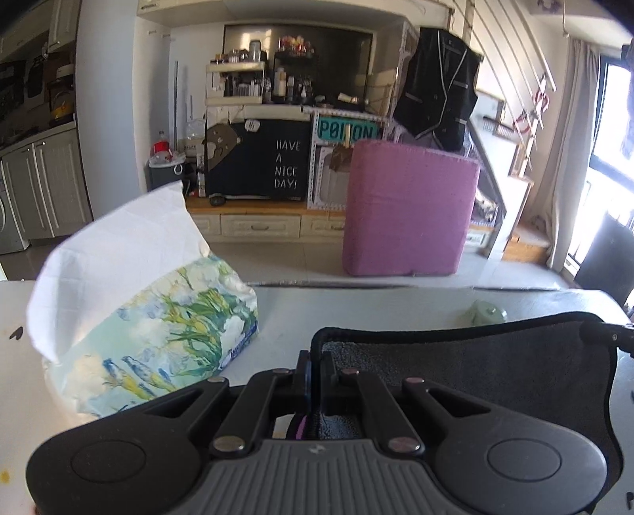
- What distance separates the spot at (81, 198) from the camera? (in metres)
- Approximately 1.45 m.
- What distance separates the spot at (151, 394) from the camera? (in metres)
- Approximately 0.16 m.
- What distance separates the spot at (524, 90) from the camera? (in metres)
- Approximately 1.21 m.
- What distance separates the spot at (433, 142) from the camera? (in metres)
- Approximately 1.42 m.
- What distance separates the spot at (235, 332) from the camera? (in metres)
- Approximately 0.22 m.
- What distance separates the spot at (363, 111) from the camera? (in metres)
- Approximately 1.59 m.
